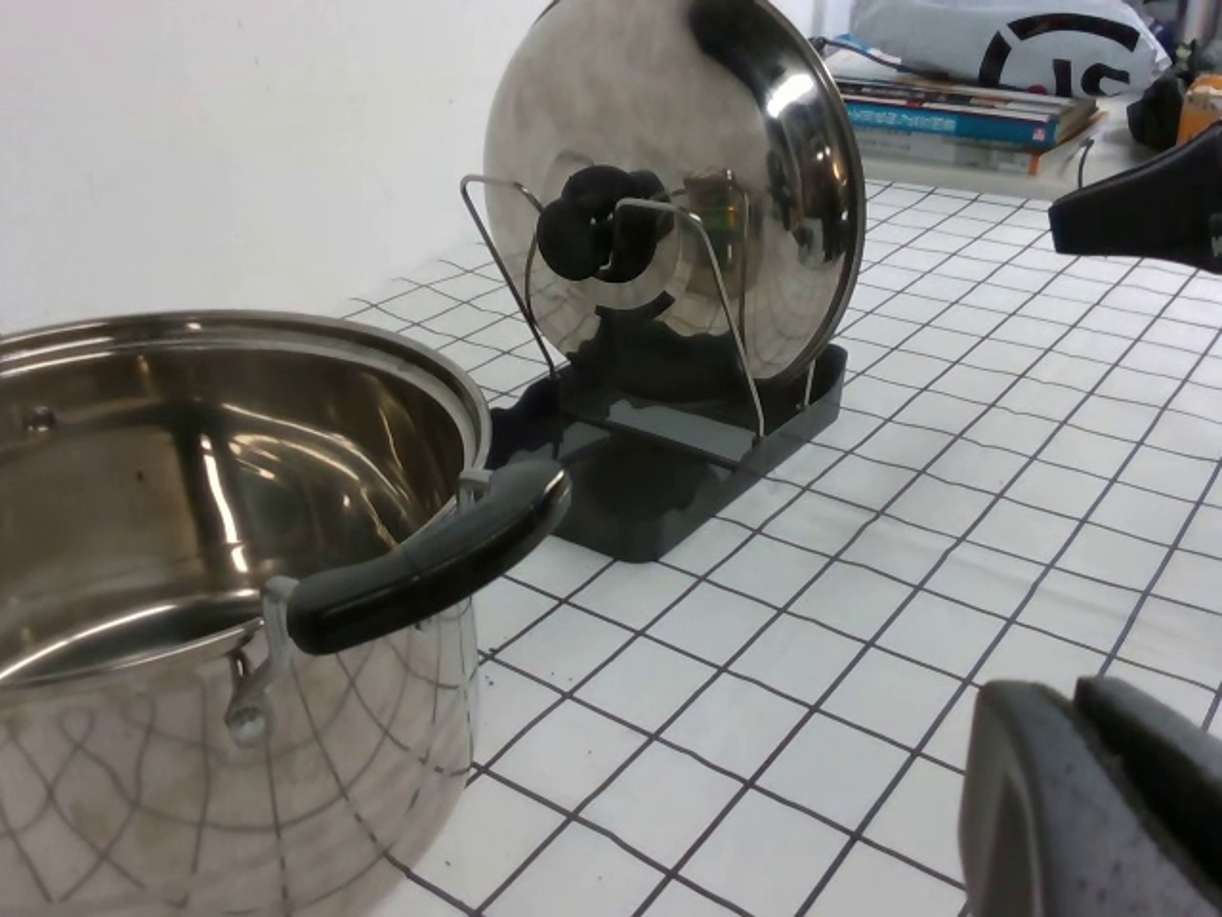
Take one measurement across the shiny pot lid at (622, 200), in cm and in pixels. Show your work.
Actual size: about 18.3 cm
Opposite edges: (485, 200), (863, 200)
Size in pixels = 863 - 485 = 378 px
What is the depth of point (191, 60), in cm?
66.0
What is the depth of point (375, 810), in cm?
34.8
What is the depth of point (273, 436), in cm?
44.9
